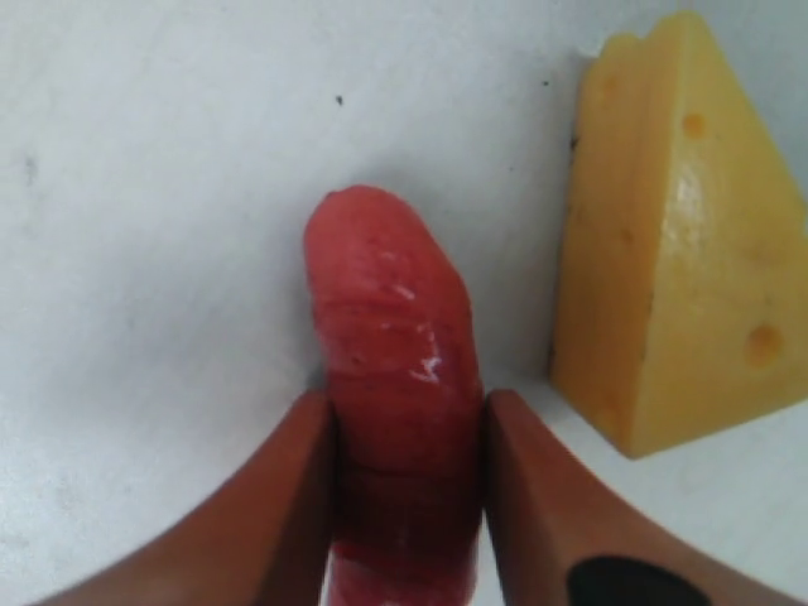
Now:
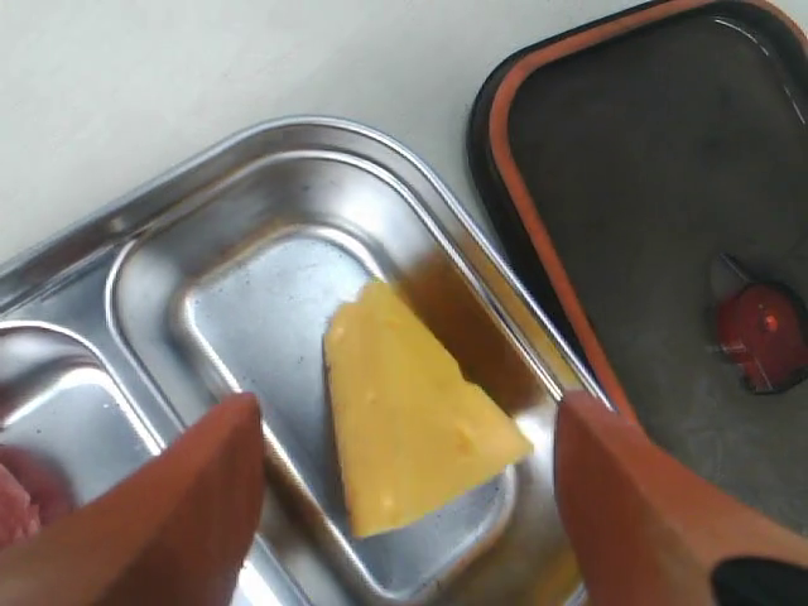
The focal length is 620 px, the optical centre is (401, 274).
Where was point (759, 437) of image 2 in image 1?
out of view
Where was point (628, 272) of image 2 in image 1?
out of view
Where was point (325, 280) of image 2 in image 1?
out of view
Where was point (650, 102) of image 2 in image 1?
out of view
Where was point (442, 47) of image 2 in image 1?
out of view
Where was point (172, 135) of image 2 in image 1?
out of view
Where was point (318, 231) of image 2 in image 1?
out of view
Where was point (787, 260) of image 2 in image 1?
out of view
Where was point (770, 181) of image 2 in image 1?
out of view
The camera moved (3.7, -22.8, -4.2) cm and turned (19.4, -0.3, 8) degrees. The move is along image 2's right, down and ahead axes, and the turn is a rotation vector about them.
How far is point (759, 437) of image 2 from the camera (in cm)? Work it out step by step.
Match in image 1: out of view, so can't triangulate
Depth by eye ≈ 23.0 cm
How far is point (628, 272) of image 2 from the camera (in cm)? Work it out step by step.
Match in image 1: out of view, so can't triangulate
Depth by eye ≈ 23.4 cm
